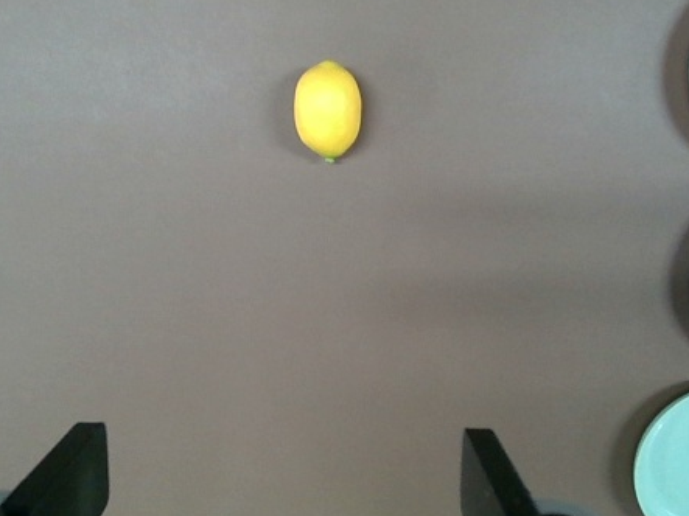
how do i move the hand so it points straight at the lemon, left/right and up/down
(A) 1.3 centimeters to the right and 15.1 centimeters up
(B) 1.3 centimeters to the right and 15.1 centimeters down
A
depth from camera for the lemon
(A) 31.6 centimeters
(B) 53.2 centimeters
B
